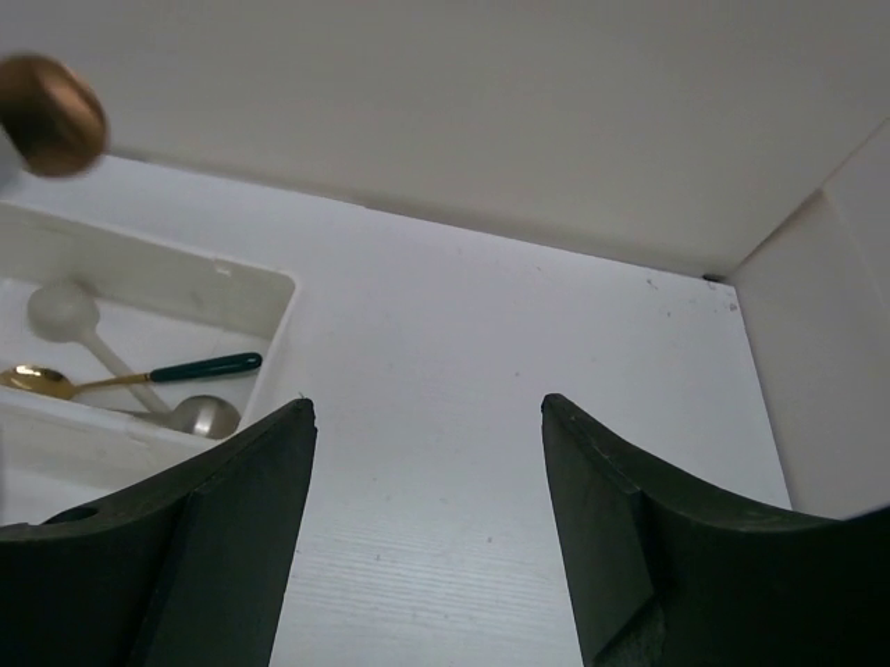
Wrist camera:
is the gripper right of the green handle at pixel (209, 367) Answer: Yep.
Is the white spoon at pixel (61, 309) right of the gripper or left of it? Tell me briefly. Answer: Left, as far as I can tell.
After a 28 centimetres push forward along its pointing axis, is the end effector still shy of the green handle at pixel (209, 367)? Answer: Nope.
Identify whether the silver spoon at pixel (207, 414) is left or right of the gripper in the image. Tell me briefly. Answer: I'd say left.
